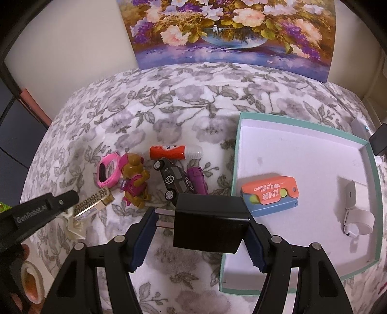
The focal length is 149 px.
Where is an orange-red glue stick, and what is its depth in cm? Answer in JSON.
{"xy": [175, 152], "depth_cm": 20.2}
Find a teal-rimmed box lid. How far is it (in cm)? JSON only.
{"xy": [236, 155], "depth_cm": 17.5}
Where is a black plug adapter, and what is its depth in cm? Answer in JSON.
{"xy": [210, 222], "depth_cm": 9.2}
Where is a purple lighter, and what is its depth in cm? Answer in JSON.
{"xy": [197, 180], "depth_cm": 19.1}
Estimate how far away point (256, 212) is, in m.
0.150
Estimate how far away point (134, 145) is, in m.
0.247
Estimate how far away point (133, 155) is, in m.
0.193
